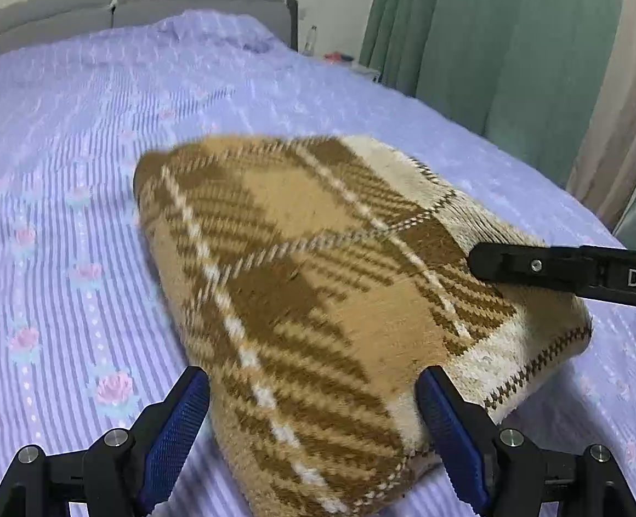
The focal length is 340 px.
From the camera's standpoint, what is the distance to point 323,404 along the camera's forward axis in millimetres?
101

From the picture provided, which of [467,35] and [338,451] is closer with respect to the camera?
[338,451]

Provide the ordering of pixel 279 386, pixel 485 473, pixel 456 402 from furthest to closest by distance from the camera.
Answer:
1. pixel 279 386
2. pixel 456 402
3. pixel 485 473

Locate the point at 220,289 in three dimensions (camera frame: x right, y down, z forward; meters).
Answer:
(-0.038, 0.012, 0.129)

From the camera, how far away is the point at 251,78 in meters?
0.62

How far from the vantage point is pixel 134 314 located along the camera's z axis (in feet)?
0.58

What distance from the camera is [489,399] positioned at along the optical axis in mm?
106

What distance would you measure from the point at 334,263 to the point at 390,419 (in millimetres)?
67

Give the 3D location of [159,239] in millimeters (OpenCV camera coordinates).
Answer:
(-82, -11, 161)

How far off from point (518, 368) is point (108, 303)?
8.53 inches

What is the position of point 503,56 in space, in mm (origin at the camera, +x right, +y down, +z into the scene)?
(803, -899, 1119)

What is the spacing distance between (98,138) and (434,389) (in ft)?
1.37

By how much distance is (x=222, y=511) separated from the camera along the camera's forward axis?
0.11 meters

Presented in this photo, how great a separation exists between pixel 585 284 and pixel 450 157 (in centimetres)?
45.5

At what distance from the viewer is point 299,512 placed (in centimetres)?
8.0

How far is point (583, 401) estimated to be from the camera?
0.649ft

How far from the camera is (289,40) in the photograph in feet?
4.87

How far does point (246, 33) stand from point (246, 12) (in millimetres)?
513

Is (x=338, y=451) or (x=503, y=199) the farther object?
(x=503, y=199)

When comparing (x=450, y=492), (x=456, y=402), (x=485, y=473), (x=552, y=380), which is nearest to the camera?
(x=485, y=473)

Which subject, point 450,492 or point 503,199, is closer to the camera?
point 450,492

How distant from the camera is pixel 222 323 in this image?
0.395ft

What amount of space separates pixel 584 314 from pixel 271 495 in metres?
0.15
